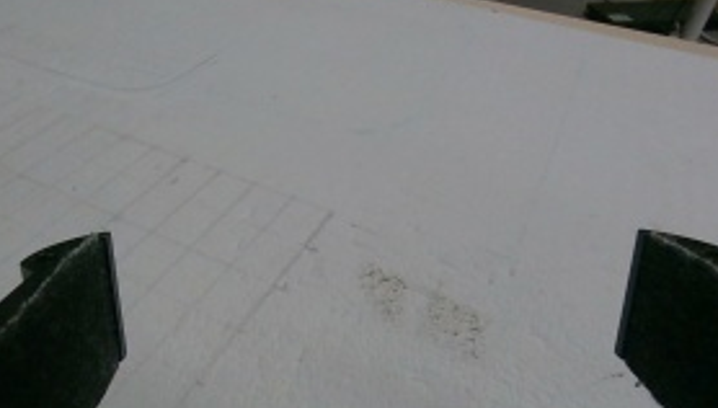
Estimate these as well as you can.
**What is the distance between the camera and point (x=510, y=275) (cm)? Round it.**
That's 22 centimetres.

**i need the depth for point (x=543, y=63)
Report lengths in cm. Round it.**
Close to 37 centimetres.

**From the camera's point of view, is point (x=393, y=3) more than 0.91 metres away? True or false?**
false

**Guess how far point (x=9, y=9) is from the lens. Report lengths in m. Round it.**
It's 0.38 metres away.

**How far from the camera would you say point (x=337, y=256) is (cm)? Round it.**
Estimated at 22 centimetres.

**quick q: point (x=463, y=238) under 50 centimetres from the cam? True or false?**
true

